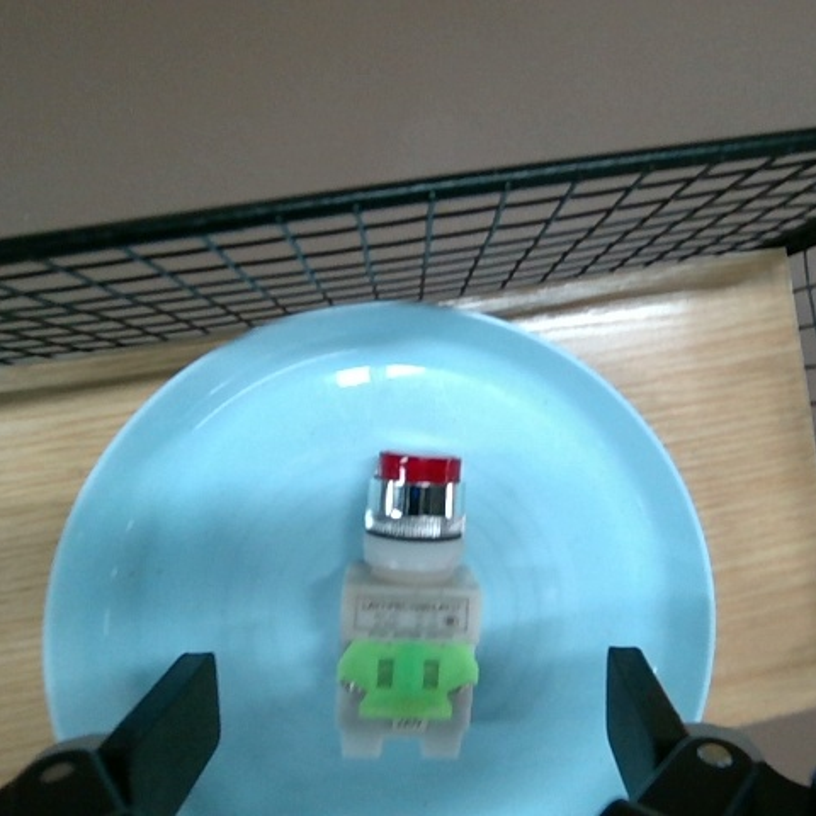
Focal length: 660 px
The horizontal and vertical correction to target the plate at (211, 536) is 0.063m to the left and 0.023m up.
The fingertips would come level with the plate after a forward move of 0.033m.
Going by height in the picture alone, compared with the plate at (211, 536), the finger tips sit lower.
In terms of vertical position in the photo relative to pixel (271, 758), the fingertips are further up.
